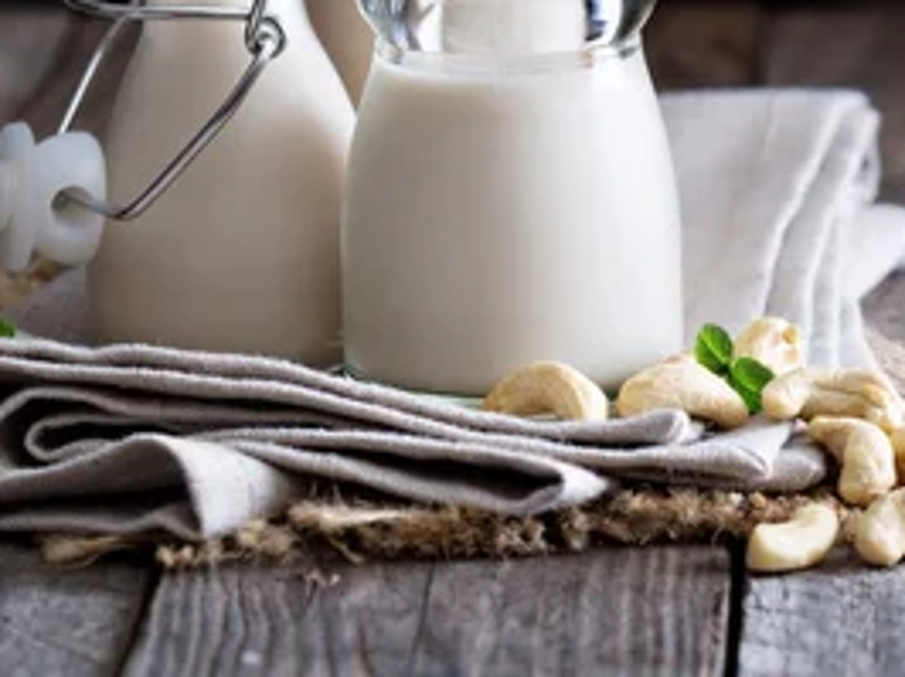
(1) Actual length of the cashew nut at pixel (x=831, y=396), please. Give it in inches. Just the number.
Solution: 1.1
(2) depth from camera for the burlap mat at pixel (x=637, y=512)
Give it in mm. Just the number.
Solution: 943
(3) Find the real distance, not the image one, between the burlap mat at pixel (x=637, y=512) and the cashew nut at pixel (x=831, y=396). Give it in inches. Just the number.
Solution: 2.1
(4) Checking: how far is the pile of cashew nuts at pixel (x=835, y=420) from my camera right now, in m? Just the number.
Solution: 0.963
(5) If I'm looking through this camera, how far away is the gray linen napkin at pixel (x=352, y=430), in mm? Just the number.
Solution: 946
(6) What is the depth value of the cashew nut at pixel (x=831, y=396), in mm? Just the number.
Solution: 976
